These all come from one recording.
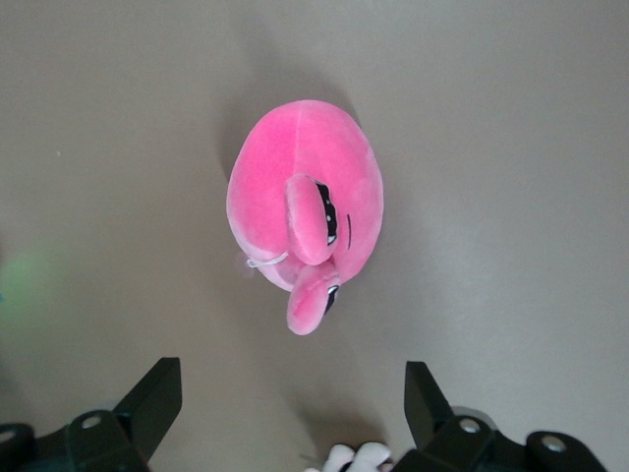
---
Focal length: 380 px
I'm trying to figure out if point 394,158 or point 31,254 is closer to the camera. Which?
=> point 394,158
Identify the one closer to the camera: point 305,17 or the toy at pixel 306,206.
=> the toy at pixel 306,206
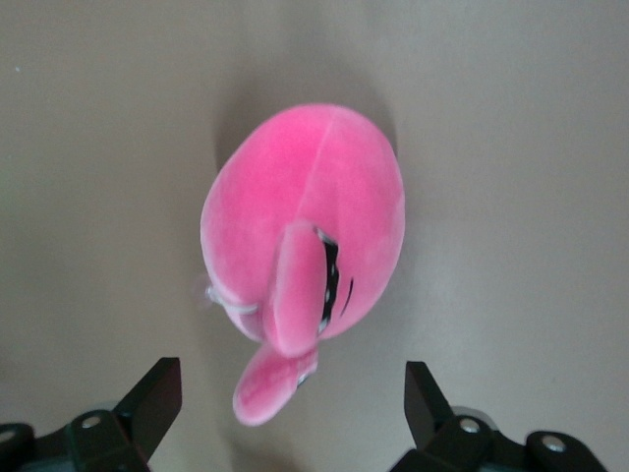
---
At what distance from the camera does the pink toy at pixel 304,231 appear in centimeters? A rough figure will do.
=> 18 centimetres
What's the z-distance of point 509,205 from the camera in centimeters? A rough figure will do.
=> 31 centimetres
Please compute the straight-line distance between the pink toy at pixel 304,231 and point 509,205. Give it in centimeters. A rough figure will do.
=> 21 centimetres
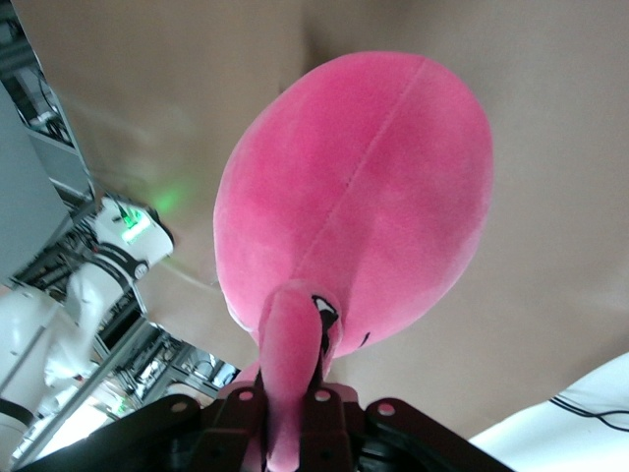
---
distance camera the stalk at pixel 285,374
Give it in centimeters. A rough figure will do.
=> 12 centimetres
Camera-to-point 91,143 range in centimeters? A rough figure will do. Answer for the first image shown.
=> 43 centimetres
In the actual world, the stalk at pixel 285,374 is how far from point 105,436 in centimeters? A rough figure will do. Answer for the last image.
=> 5 centimetres
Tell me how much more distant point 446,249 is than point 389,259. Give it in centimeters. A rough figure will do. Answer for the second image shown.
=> 8 centimetres
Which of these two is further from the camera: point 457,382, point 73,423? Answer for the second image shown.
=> point 457,382
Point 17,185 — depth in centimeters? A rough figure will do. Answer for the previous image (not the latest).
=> 39 centimetres
